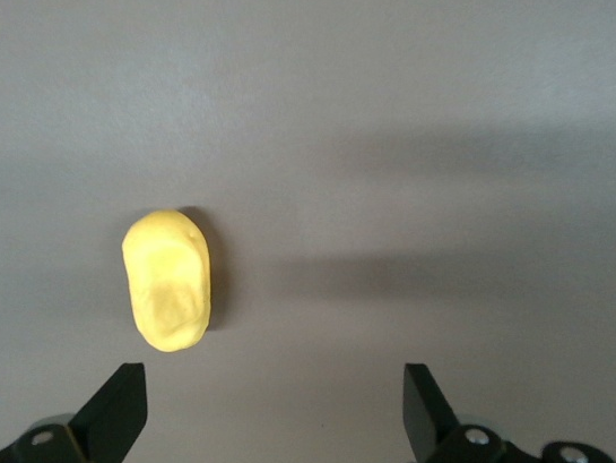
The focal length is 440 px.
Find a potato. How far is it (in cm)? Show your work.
Position in the image: (168, 280)
Edge pixels: (158, 210), (182, 349)
Size in the image = √((182 − 158)² + (349 − 210)²) = 141 px
Real size ≈ 8.7 cm
Distance = focal length × real size / size in the image = 440 × 8.7 / 141 = 27.1 cm
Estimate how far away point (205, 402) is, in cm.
32.8
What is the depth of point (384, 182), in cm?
28.9
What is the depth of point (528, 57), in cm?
26.8
